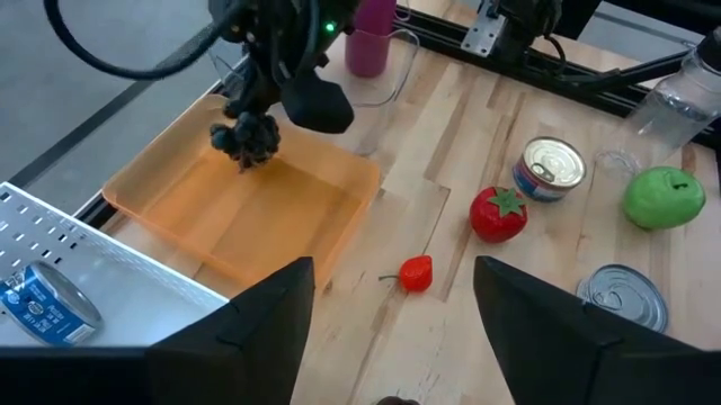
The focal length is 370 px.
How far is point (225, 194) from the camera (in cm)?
46.8
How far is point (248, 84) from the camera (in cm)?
36.9
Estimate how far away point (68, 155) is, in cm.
153.8
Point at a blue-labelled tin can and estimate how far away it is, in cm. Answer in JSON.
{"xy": [549, 169], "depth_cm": 48.1}
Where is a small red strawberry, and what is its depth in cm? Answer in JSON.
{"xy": [414, 276], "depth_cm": 39.7}
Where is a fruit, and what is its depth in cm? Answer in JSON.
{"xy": [665, 197], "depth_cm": 44.2}
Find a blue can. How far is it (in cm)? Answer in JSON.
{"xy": [46, 304], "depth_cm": 30.2}
